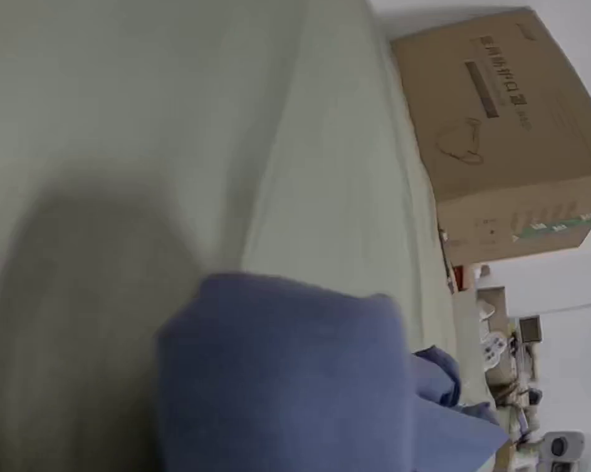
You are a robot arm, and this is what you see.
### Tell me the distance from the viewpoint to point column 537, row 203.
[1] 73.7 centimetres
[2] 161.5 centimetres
[1]

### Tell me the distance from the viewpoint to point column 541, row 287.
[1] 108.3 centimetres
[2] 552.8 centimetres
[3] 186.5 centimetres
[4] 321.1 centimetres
[4]

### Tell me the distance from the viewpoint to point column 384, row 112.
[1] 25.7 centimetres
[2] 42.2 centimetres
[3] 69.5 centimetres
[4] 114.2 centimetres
[2]

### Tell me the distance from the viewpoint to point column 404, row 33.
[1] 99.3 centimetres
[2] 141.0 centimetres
[1]

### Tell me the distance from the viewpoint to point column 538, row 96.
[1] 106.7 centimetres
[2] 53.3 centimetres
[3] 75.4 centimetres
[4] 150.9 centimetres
[3]

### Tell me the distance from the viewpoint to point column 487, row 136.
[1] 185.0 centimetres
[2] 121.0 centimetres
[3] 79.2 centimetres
[3]

